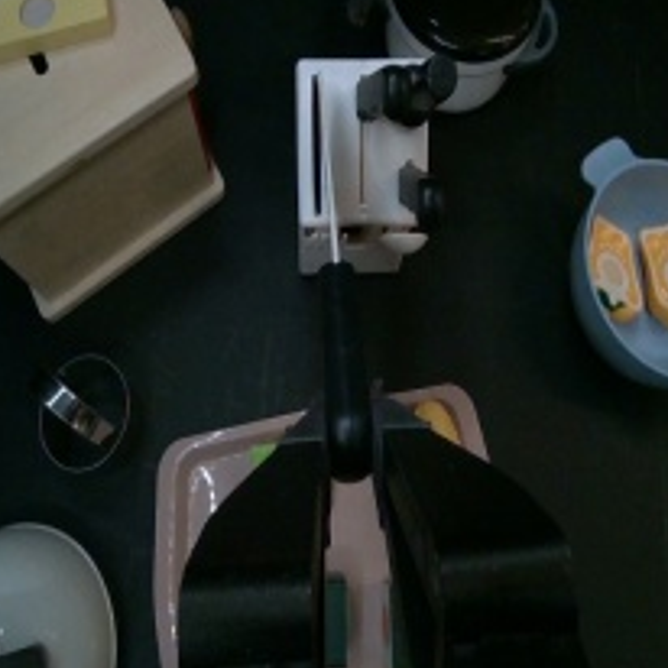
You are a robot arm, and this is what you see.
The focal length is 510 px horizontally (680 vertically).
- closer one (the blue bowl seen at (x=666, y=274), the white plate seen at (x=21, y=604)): The white plate.
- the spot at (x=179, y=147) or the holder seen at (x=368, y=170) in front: The holder seen at (x=368, y=170).
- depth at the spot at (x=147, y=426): 0.340 m.
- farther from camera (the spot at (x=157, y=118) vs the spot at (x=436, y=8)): The spot at (x=436, y=8).
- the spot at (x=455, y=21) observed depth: 0.346 m.
